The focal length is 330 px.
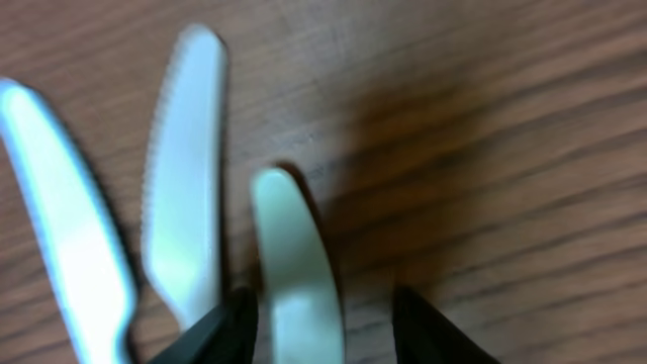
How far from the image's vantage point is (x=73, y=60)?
0.092 metres

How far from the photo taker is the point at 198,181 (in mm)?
94

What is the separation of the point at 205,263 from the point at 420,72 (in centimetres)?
8.1

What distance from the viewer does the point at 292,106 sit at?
89 millimetres

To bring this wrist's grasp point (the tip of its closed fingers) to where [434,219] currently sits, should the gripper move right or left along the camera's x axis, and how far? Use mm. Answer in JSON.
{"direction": "right", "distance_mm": 32}

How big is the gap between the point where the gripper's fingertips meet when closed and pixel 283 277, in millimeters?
13

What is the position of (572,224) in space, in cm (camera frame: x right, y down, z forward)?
(6.9, 1.2, 8.9)

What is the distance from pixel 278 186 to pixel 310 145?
0.015 m

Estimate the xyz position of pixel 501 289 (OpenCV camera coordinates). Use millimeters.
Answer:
(53, 32, 94)

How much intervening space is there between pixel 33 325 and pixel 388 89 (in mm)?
141

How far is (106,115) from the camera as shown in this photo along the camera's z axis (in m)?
0.095

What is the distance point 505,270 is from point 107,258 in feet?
0.388

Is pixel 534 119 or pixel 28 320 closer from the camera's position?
pixel 534 119

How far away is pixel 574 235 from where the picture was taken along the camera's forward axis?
8.9 cm

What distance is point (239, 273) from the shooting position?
0.101m

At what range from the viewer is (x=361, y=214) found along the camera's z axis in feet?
0.307

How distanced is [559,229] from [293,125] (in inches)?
3.09

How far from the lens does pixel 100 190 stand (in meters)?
0.100

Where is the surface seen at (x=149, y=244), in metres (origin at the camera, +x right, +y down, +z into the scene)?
(-0.053, 0.019, 0.100)

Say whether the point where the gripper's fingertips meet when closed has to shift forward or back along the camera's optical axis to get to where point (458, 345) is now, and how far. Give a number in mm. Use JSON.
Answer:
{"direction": "back", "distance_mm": 34}

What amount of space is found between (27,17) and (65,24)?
11 millimetres

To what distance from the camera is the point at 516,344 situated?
97 millimetres

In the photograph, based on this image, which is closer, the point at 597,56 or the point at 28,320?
the point at 597,56

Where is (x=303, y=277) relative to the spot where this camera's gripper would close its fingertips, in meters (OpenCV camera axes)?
(-0.005, -0.006, 0.002)
